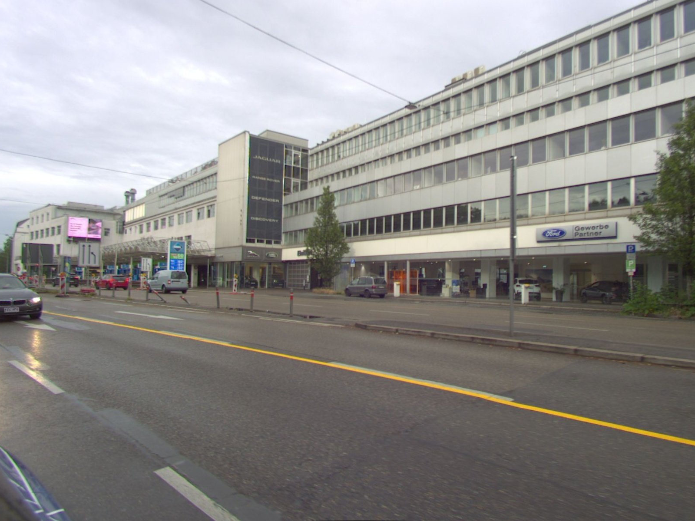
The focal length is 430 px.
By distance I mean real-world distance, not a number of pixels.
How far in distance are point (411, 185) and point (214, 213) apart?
3080cm

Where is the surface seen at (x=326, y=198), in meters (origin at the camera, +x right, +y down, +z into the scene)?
(-1.99, -5.90, 42.56)

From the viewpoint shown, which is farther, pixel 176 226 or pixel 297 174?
pixel 176 226

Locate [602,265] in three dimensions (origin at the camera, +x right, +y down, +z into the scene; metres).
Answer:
(19.72, 0.37, 32.79)

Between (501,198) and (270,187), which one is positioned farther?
(270,187)

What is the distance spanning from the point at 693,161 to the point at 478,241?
48.2 feet

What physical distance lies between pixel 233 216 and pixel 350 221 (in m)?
18.3

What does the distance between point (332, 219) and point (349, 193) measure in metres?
6.17

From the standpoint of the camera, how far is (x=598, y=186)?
2738 centimetres

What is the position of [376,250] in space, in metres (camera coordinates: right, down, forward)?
(2.76, -0.90, 40.91)

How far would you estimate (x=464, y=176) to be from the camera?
37.4 m

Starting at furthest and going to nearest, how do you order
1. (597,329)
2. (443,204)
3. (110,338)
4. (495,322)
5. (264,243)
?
(264,243)
(443,204)
(495,322)
(597,329)
(110,338)

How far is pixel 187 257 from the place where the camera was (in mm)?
59061

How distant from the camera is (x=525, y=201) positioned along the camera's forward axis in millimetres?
30593

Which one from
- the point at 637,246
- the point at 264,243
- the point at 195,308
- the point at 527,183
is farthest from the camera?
the point at 264,243

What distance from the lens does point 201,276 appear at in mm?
75533

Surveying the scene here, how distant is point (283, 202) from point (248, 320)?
44.3m

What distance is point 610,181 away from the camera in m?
24.4

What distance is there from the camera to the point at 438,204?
3480 cm

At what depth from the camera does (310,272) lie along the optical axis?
5194cm

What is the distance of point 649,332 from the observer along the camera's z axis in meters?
11.5

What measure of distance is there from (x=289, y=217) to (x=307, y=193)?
215 inches

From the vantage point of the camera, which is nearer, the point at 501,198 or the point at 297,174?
the point at 501,198
